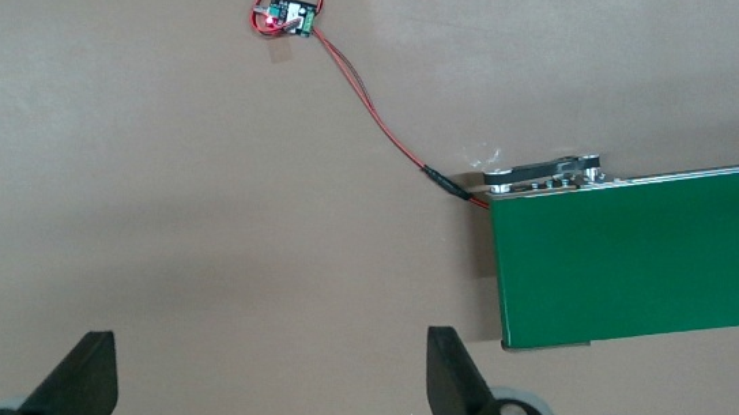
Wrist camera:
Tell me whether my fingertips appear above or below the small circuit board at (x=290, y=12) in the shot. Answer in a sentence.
In the shot, the fingertips are below the small circuit board at (x=290, y=12).
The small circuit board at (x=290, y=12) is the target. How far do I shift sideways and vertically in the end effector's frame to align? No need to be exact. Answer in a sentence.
The alignment correction needed for the small circuit board at (x=290, y=12) in gripper coordinates is 1 cm left and 16 cm up.
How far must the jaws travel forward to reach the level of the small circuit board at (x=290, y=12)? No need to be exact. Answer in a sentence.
To be level with the small circuit board at (x=290, y=12), the gripper must still advance 41 cm.
